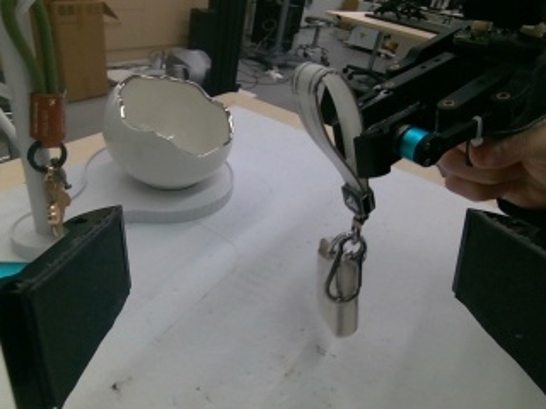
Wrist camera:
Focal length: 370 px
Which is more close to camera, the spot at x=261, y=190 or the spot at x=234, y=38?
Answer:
spot at x=261, y=190
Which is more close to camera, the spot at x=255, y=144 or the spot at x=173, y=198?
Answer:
spot at x=173, y=198
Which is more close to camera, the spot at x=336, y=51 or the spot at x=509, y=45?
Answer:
spot at x=509, y=45
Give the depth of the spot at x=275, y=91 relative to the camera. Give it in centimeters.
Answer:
286.5
